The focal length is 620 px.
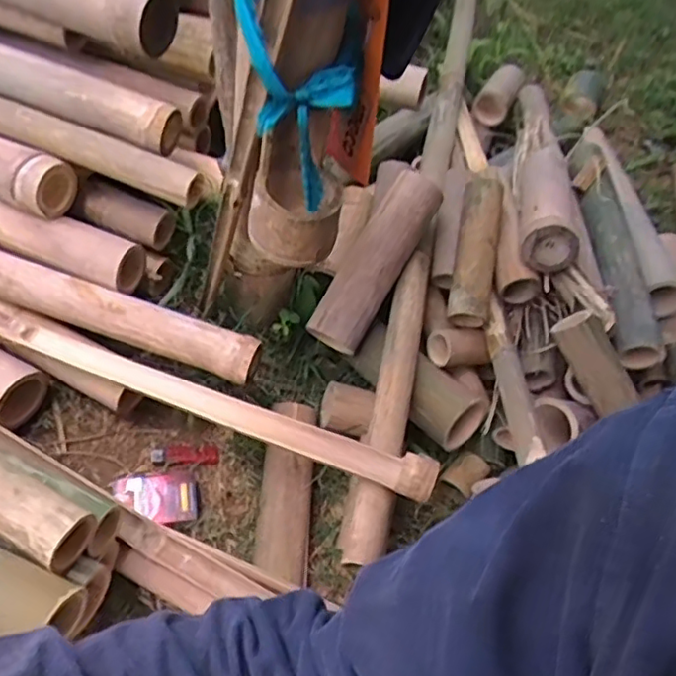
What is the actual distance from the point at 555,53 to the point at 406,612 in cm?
183.1

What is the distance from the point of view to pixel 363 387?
35.08 inches

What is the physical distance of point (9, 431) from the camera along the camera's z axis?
2.293 feet

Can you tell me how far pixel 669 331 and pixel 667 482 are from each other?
776 millimetres

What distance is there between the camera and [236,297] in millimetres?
849

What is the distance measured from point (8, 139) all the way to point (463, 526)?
0.731m

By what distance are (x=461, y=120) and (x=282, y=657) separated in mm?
1136

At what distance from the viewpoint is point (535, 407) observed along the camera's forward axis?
767mm

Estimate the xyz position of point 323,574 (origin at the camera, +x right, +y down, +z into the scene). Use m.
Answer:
(-0.018, 0.301, 0.791)

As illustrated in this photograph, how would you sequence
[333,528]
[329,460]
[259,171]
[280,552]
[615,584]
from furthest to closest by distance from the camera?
1. [333,528]
2. [280,552]
3. [329,460]
4. [259,171]
5. [615,584]

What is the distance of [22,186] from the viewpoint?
72.5 centimetres

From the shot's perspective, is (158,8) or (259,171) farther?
(158,8)

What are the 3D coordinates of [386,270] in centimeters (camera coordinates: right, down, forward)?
(6.5, -9.0, 83.0)

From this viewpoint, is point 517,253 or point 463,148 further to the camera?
point 463,148

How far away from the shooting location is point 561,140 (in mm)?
1099

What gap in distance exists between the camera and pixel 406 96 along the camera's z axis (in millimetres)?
996

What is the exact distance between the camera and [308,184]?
0.589 metres

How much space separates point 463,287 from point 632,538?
2.060 ft

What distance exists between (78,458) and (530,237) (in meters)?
0.638

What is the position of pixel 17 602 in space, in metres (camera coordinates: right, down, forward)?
(-0.249, 0.206, 0.484)

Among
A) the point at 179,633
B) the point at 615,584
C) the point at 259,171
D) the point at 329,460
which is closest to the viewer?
the point at 615,584

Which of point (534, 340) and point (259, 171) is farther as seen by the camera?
point (534, 340)

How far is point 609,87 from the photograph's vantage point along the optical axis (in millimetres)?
1621
